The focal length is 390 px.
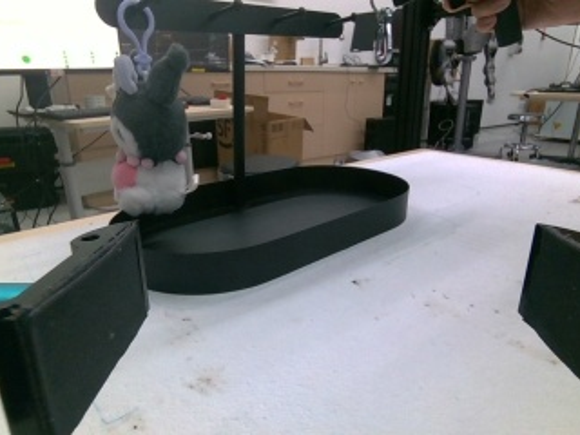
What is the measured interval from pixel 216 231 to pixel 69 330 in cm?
30.3

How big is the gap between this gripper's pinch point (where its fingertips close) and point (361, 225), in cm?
22.2

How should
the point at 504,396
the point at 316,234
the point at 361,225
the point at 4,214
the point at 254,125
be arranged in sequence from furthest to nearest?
the point at 254,125, the point at 4,214, the point at 361,225, the point at 316,234, the point at 504,396

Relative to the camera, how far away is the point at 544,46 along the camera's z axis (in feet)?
13.296

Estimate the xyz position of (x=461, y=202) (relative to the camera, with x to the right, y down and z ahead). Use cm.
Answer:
(19.5, -1.8, 44.4)

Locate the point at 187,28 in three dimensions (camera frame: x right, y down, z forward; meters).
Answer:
(-0.082, -0.152, 0.316)

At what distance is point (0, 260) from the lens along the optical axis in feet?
1.026

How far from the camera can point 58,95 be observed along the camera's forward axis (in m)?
1.790

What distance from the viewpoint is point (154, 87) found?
28.4 centimetres

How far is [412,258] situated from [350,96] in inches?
127.32

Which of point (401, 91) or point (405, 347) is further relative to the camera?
point (401, 91)

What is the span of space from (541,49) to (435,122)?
5.401 ft

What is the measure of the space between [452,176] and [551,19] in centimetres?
22.3

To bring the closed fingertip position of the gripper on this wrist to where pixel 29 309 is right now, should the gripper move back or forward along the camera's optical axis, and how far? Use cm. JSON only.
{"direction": "back", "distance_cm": 5.6}

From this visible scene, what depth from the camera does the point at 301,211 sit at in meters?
0.415

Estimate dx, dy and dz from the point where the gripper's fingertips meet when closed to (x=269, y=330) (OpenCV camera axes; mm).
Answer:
(-22, 56, 108)

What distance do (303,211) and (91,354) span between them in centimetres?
34.9

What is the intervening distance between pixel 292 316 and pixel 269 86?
280.4 cm

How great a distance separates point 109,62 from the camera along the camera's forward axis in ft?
5.247

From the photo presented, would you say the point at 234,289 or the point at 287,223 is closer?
the point at 234,289

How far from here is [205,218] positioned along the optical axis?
39.3 cm

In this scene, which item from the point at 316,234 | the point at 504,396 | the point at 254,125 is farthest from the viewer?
the point at 254,125

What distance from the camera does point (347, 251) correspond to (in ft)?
1.052

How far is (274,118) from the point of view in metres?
2.265

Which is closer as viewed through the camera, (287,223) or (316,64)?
(287,223)

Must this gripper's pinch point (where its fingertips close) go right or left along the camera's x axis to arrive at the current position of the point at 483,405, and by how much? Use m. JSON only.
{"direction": "right", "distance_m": 0.074}

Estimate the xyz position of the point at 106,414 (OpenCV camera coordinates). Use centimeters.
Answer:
(-7.8, 8.4, 16.7)
